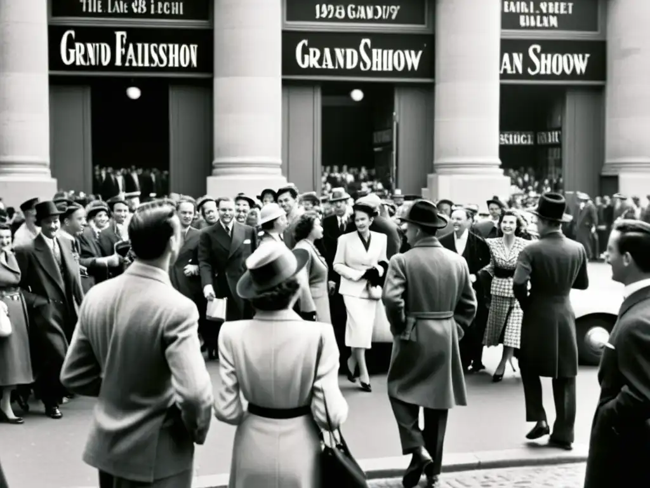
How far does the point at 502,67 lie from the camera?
84.6 ft

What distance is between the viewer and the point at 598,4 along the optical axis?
85.7ft

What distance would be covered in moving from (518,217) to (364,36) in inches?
530

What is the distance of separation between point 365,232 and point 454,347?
3.65m

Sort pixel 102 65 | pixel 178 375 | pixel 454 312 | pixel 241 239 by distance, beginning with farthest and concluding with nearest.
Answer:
pixel 102 65 → pixel 241 239 → pixel 454 312 → pixel 178 375

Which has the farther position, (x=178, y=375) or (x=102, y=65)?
(x=102, y=65)

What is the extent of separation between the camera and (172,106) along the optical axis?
24.5m

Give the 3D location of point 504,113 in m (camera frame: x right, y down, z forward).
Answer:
(4.68, -3.40, 28.28)

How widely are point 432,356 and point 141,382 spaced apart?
11.1 feet

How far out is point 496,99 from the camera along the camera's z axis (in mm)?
24094

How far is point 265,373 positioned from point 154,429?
0.58 meters

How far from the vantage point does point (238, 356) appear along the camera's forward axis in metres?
5.15

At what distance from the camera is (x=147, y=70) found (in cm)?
2400

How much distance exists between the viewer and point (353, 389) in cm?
1159

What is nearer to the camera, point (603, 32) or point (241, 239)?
point (241, 239)

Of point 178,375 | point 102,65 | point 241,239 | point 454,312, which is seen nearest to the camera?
point 178,375

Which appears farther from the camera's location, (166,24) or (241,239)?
(166,24)

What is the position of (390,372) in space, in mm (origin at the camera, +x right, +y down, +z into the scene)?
(489, 965, 8141)

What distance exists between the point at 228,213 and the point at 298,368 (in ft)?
25.4

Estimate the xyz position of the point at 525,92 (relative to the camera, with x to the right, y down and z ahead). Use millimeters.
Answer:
(4980, -3765, 26953)

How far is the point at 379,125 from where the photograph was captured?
2683 cm

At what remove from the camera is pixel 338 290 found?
12648mm

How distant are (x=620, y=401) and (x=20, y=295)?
6.48m
